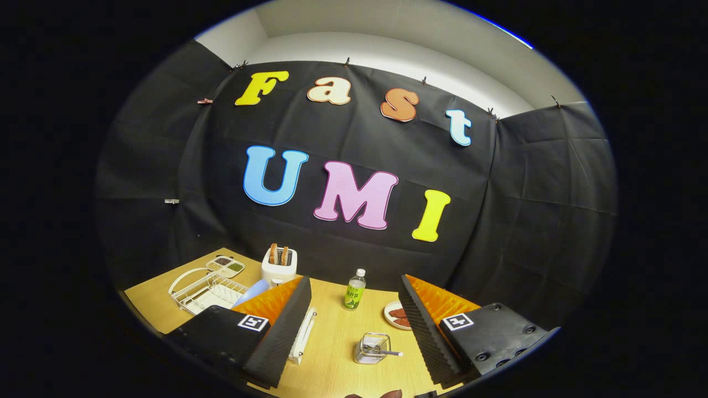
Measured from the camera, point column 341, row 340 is 391 mm away.
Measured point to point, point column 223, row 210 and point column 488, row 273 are 1536 mm apart.
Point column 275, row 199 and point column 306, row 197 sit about 152 mm from each other.
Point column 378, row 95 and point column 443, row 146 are 473 mm apart.
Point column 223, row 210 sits 775 mm from the camera.
